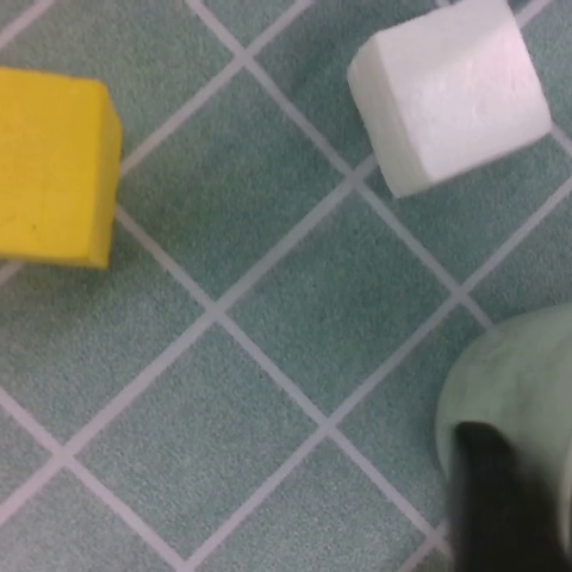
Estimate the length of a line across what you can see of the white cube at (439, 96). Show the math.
Physical size ≈ 4.1 cm
Endpoints: (365, 125), (531, 61)
Apparent size = √((531 - 365)² + (125 - 61)²) = 178 px
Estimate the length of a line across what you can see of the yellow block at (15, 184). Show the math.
Physical size ≈ 3.8 cm
Endpoints: (8, 257), (27, 72)
Apparent size = √((27 - 8)² + (257 - 72)²) = 186 px
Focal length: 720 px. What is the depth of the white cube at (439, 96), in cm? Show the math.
Distance = focal length · physical size / apparent size = 720 · 4.1 / 178 = 16.6 cm
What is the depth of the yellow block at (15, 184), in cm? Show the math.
Distance = focal length · physical size / apparent size = 720 · 3.8 / 186 = 14.7 cm
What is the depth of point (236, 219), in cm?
19.1
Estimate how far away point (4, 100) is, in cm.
14.9
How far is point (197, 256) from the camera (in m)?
0.19
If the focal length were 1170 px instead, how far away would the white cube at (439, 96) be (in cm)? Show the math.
Distance = focal length · physical size / apparent size = 1170 · 4.1 / 178 = 26.9 cm
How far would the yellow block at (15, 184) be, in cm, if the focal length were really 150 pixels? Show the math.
Distance = focal length · physical size / apparent size = 150 · 3.8 / 186 = 3.1 cm
